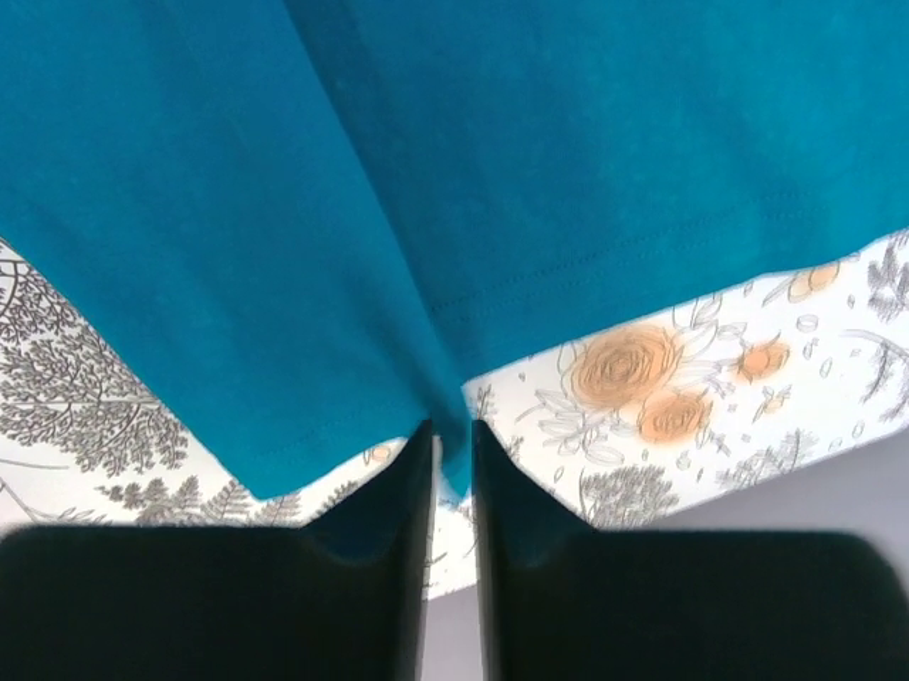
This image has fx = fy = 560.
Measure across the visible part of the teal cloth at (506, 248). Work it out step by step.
Actual size ≈ 23.6 cm
Edge pixels: (16, 248), (859, 248)
Apparent size = 859 − 16 = 843 px
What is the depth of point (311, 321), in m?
0.158
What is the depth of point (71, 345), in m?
0.156
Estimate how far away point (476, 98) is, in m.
0.129
